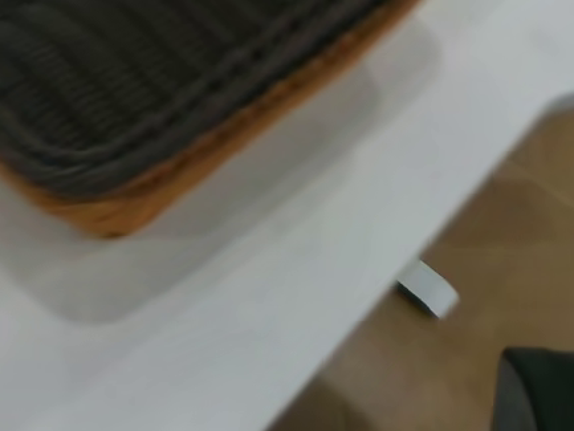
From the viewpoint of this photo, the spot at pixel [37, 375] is 38.3 cm away.
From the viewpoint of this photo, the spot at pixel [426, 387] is 120.0 cm away.
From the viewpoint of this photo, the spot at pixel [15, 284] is 40.3 cm away.
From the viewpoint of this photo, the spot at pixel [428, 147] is 47.2 cm away.
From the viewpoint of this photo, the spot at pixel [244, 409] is 39.0 cm away.
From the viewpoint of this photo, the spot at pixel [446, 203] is 45.7 cm away.
